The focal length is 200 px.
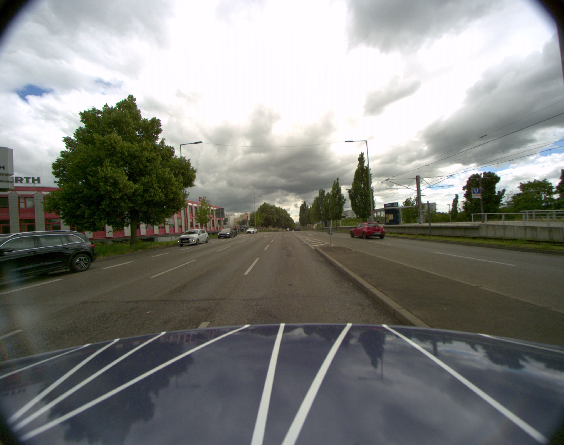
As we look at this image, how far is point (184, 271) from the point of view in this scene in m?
7.59

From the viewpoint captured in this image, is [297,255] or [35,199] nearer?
[297,255]

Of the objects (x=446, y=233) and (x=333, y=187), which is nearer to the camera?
(x=446, y=233)

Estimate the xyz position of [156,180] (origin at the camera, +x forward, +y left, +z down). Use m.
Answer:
(14.61, 9.38, -3.28)

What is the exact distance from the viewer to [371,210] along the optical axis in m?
25.6

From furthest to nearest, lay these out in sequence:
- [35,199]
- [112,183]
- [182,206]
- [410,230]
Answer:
[35,199], [410,230], [182,206], [112,183]

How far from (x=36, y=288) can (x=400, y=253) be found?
14.3m

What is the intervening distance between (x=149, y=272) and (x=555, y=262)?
14.8 metres

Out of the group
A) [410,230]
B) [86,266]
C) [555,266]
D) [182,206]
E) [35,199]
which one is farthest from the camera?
[35,199]

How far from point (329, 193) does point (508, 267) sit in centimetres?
3701

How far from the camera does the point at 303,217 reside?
7549cm

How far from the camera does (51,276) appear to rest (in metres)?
6.91

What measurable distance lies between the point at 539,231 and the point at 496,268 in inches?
473

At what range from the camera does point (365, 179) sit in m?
25.7

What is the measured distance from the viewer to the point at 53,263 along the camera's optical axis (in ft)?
22.8

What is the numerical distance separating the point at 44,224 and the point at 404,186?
46.4 m

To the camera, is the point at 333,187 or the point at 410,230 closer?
the point at 410,230

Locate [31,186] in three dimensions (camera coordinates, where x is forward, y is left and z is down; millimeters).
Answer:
(25173, 32004, -4819)

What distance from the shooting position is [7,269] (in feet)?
19.0

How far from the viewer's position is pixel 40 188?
25.5 metres

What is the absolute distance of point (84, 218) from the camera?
13529mm

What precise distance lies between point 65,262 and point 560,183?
179 feet

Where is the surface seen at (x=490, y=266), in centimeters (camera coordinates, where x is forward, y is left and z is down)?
(663, -693, 138)
